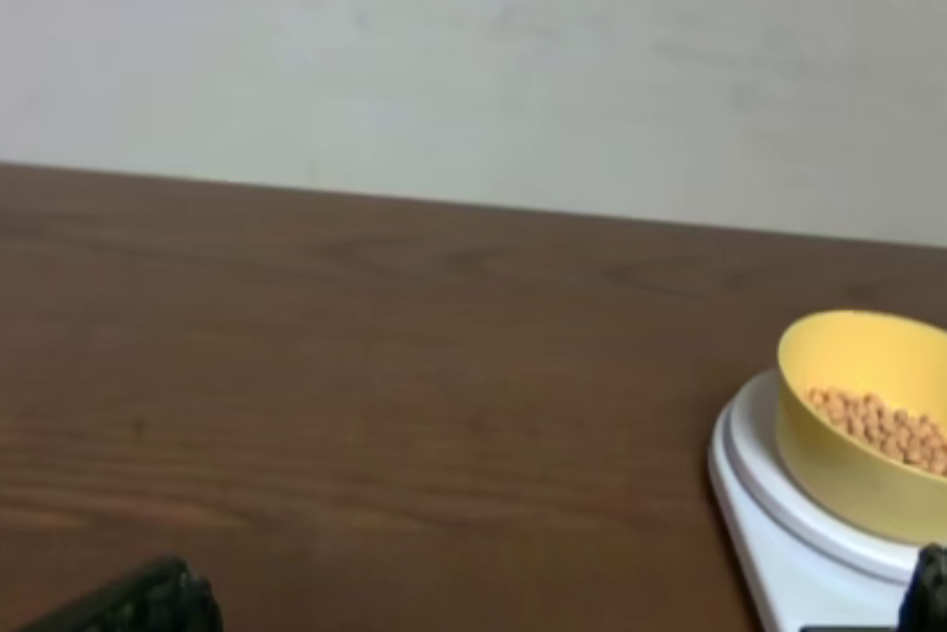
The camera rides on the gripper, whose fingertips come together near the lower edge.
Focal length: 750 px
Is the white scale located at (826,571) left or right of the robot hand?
right
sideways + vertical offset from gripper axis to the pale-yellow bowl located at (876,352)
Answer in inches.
right: 6.0 in / down: 3.7 in
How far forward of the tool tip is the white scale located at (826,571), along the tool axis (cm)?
around 15.6 cm
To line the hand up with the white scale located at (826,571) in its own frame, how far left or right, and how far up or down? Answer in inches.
right: 4.1 in / down: 5.6 in
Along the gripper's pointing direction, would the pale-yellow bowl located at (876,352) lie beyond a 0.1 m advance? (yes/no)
yes
